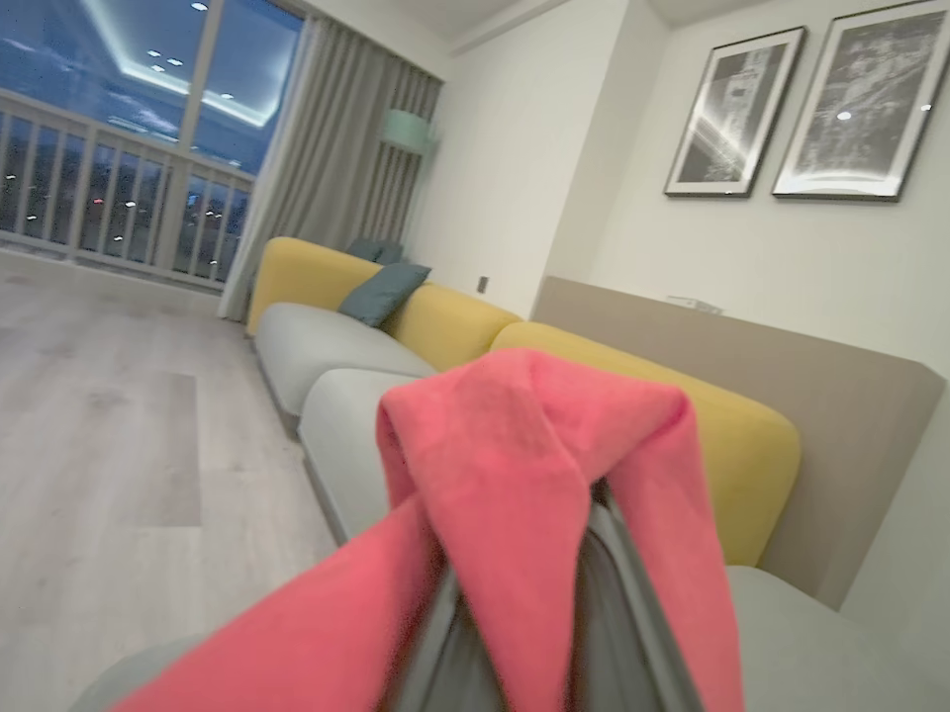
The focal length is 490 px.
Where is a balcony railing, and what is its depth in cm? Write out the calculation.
Location: (68, 186)
Edge pixels: (68, 257), (102, 123)
Span in the image = √((102 − 68)² + (257 − 123)²) = 138 px
True span ≈ 88.6 cm
Depth = focal length × true span / span in the image = 490 × 88.6 / 138 = 314.6 cm
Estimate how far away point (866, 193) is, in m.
1.567
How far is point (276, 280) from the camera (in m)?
2.739
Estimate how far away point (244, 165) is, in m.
3.564
